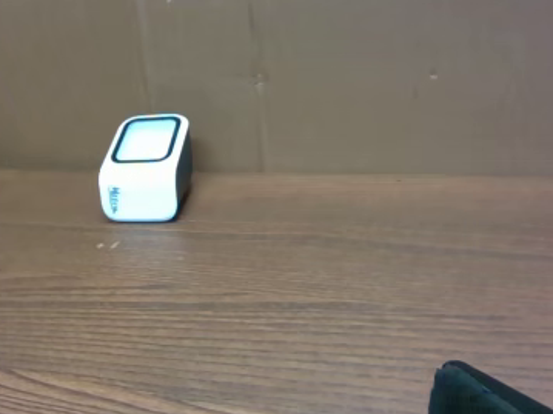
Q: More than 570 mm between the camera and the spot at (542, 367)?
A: nope
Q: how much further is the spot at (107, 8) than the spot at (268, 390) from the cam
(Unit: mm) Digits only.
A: 270
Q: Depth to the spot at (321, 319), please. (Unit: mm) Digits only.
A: 396
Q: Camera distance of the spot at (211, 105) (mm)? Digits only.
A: 638
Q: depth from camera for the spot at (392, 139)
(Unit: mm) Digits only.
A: 616
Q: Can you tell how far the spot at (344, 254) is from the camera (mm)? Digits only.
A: 476
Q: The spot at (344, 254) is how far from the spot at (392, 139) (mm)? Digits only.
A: 200
